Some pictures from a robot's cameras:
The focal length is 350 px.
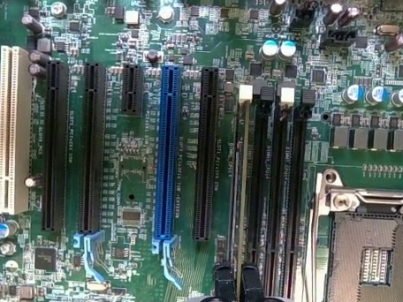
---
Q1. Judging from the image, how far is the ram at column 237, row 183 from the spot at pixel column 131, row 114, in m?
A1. The real-world distance between the ram at column 237, row 183 and the spot at pixel column 131, row 114 is approximately 0.067 m.

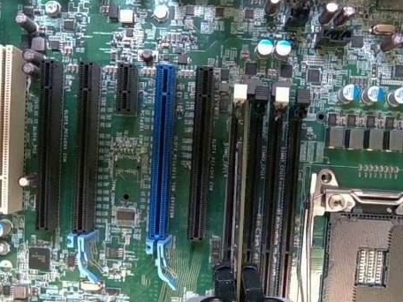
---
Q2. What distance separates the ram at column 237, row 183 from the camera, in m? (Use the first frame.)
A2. The camera depth at the ram at column 237, row 183 is 0.186 m.

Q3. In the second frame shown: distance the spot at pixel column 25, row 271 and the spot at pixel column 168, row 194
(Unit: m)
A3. A straight line from the spot at pixel column 25, row 271 to the spot at pixel column 168, row 194 would be 0.092 m long.

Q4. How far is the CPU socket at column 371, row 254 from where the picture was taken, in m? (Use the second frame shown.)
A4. From where the picture was taken, the CPU socket at column 371, row 254 is about 0.181 m away.

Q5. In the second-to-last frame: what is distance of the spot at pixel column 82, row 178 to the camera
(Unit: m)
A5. The spot at pixel column 82, row 178 is at a depth of 0.185 m.

